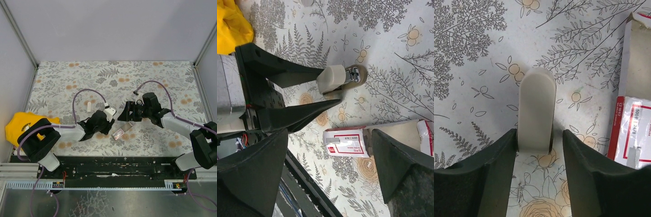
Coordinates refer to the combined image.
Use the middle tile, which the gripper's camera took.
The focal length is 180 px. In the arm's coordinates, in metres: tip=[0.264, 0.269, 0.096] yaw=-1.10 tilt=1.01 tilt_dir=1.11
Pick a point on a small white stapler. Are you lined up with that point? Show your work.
Small white stapler: pixel (337, 78)
Spot straight below the gripper: (381, 119)
Offset right in the image ≈ -0.034 m
Offset up in the image ≈ 0.049 m
Image right, in the arm's axes = (cos(yaw), sin(yaw)) = (cos(-1.10), sin(-1.10)) = (0.454, -0.891)
Image up, in the arm's axes = (-sin(yaw), cos(yaw)) = (0.891, 0.454)
Move = offset right · image right + offset up · image up = -0.034 · (0.454, -0.891) + 0.049 · (0.891, 0.454) = (0.028, 0.053) m
Goal = tip + move = (0.264, 0.269) + (0.028, 0.053) = (0.292, 0.322) m
Distance to move = √(0.028² + 0.053²) = 0.060 m
Lined up (within 0.02 m)? 0.060 ≥ 0.02, so no
